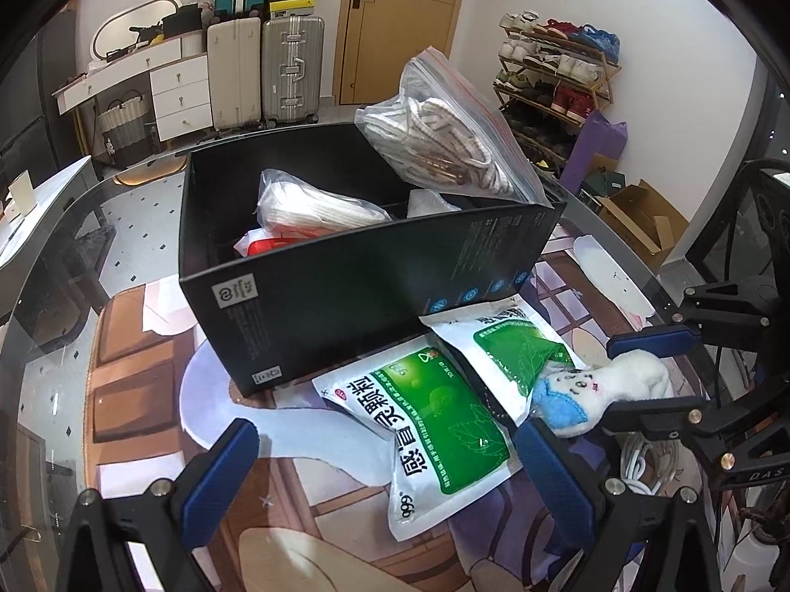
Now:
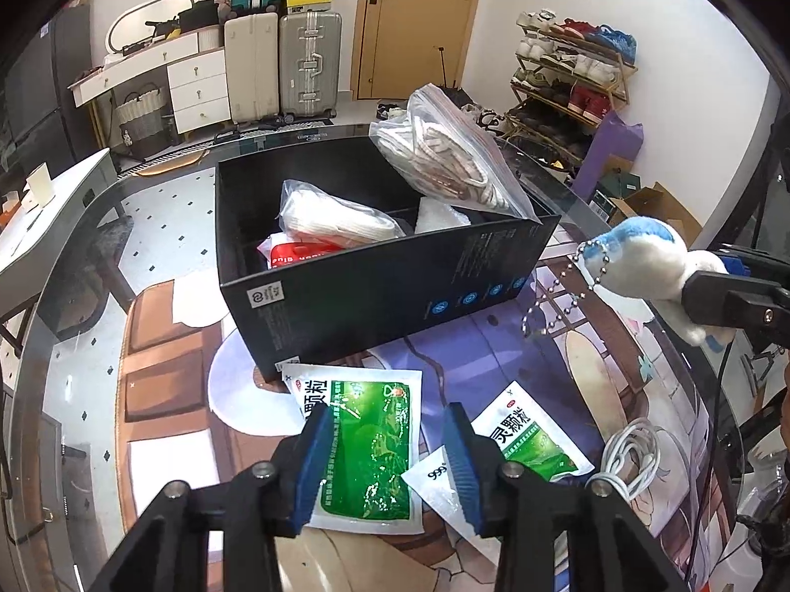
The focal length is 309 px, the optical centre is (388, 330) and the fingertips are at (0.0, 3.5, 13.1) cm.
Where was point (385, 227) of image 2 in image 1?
[374, 218]
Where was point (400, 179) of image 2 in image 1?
[388, 169]
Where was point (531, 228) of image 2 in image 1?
[537, 215]
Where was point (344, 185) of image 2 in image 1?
[329, 178]
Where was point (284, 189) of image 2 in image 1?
[261, 180]
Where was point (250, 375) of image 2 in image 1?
[226, 389]
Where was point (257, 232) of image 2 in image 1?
[233, 230]
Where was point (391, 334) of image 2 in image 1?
[385, 337]
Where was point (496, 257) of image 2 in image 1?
[501, 247]
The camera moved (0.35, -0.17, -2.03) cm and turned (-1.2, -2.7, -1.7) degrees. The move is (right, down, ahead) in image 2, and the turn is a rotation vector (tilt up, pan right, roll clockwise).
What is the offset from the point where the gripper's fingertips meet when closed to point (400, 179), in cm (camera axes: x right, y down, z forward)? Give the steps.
Match in image 1: (388, 169)
Lens distortion: large, but it mostly cancels out here
With the camera's turn undone = (388, 169) rotated by (1.2, 2.7, 1.7) degrees = (408, 161)
Disparity in y = 161 − 179 = -18 px
Pixels from centre = 161 − 330 = -169 px
Depth = (focal length × move down − pixels from centre × move ahead) ÷ disparity = (309 × (-0.17) − (-169) × (-2.03)) ÷ (-18) = (-52.53 − 343.07) ÷ (-18) = -395.6 ÷ (-18) = 22.0 cm
Right of the camera ≈ 0.9 cm
Down from the camera ≈ -11.8 cm
From the fingertips = (right, down, depth) − fingertips = (0.9, -11.8, 22.0) − (0.0, 3.5, 13.1) = (0.9, -15.3, 8.9) cm
Between the fingers? no
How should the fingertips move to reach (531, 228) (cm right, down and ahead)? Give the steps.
Match in image 1: (537, 215)
Lens distortion: too large to triangulate
Depth ≈ 14.5 cm
Right of the camera ≈ 7.6 cm
Down from the camera ≈ -5.4 cm
From the fingertips = (right, down, depth) − fingertips = (7.6, -5.4, 14.5) − (0.0, 3.5, 13.1) = (7.6, -8.9, 1.4) cm
Between the fingers? no
